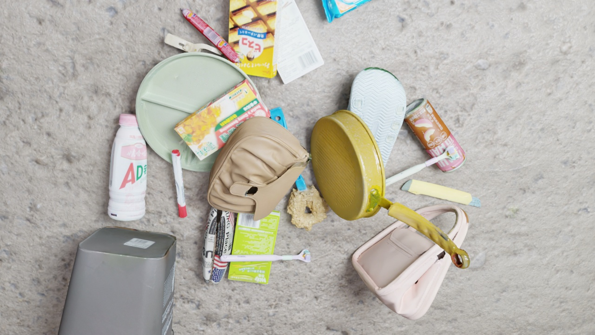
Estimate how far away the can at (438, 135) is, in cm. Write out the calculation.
Opposite edges: (411, 102), (456, 168)
True span across the view ≈ 15.5 cm
Span in the image = √((456 − 411)² + (168 − 102)²) = 80 px
Focal length ≈ 430 px
Distance from the camera = focal length × true span ÷ span in the image = 430 × 15.5 ÷ 80 = 83.3 cm
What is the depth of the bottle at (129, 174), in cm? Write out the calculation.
Opposite edges: (131, 114), (125, 220)
True span across the view ≈ 20.2 cm
Span in the image = √((131 − 125)² + (220 − 114)²) = 106 px
Distance from the camera = focal length × true span ÷ span in the image = 430 × 20.2 ÷ 106 = 81.9 cm
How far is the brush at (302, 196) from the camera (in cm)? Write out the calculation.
Opposite edges: (270, 109), (323, 220)
True span across the view ≈ 24.2 cm
Span in the image = √((323 − 270)² + (220 − 109)²) = 123 px
Distance from the camera = focal length × true span ÷ span in the image = 430 × 24.2 ÷ 123 = 84.6 cm
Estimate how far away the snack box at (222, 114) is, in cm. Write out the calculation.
Opposite edges: (186, 144), (259, 96)
True span across the view ≈ 15.6 cm
Span in the image = √((259 − 186)² + (144 − 96)²) = 87 px
Distance from the camera = focal length × true span ÷ span in the image = 430 × 15.6 ÷ 87 = 77.1 cm
